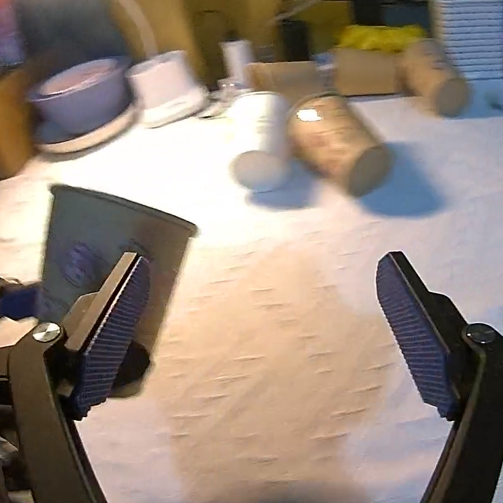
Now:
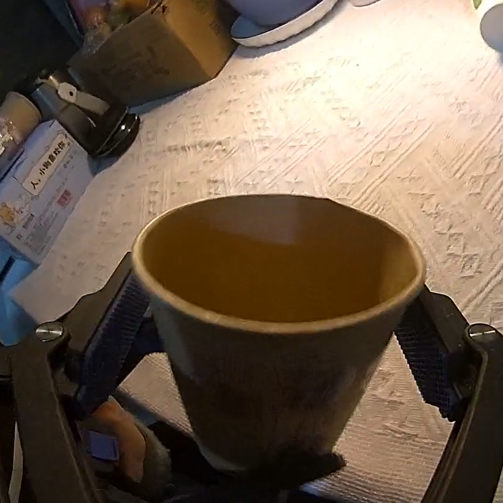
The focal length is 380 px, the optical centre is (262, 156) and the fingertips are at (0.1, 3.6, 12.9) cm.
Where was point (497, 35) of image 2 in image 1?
[243, 176]
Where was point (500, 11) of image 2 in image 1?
[249, 156]
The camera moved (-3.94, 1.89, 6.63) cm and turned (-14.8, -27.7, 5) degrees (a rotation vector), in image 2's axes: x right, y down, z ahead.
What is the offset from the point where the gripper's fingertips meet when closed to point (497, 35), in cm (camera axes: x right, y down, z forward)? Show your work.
In image 1: (243, 176)
Lens distortion: too large to triangulate
Depth by eye ≈ 24.0 cm
Right of the camera ≈ 18.1 cm
Down from the camera ≈ -9.3 cm
From the fingertips = (right, down, depth) − fingertips = (18.1, -9.3, 24.0) − (0.1, 3.6, 12.9) = (18.0, -12.9, 11.1) cm
Between the fingers? no
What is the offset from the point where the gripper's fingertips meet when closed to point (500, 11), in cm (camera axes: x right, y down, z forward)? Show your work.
In image 1: (249, 156)
Lens distortion: too large to triangulate
Depth by eye ≈ 22.4 cm
Right of the camera ≈ 17.5 cm
Down from the camera ≈ -10.7 cm
From the fingertips = (right, down, depth) − fingertips = (17.5, -10.7, 22.4) − (0.1, 3.6, 12.9) = (17.4, -14.3, 9.5) cm
Between the fingers? no
